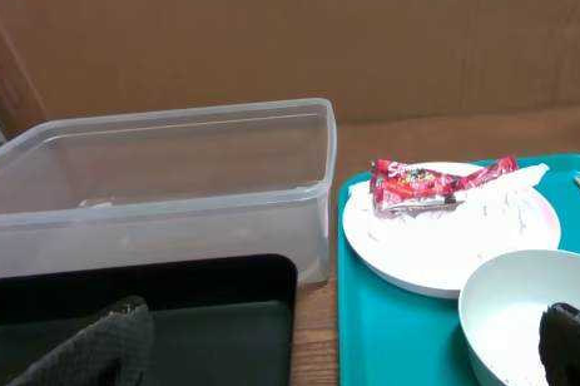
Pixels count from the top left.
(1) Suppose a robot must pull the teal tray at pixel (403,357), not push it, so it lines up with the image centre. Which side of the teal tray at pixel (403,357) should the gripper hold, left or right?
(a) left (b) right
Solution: (a) left
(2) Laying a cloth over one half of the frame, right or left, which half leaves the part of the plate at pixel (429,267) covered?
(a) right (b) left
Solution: (a) right
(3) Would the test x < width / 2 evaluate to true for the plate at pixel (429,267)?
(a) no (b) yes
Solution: (a) no
